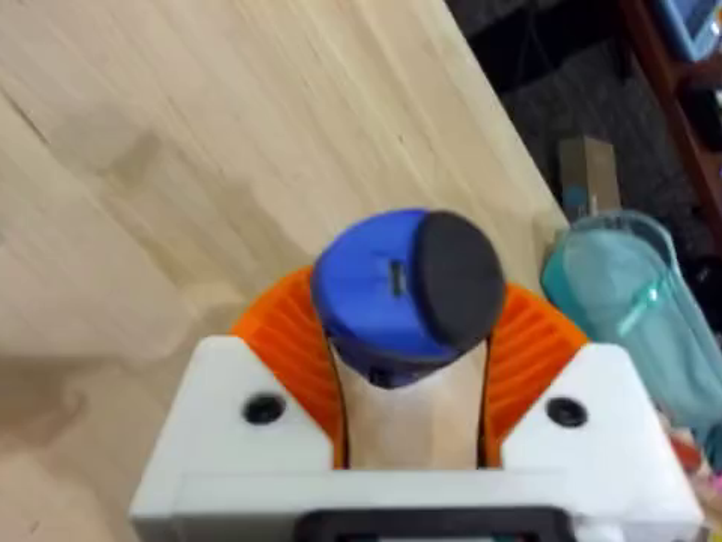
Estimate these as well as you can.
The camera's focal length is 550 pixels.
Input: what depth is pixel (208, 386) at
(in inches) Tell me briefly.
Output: From the lens, pixel (208, 386) is about 4.8 inches away.
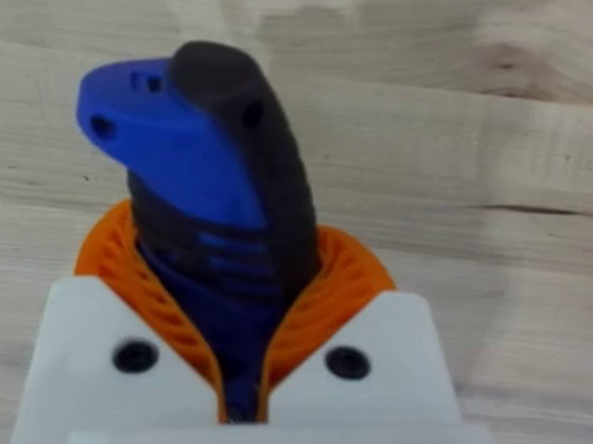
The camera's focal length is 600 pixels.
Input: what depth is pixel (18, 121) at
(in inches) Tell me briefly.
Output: From the lens, pixel (18, 121) is about 12.3 inches away.
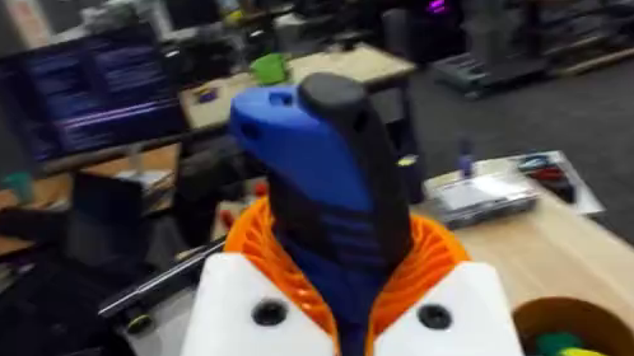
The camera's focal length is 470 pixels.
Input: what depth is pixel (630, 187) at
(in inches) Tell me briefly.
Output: From the lens, pixel (630, 187) is about 94.6 inches away.
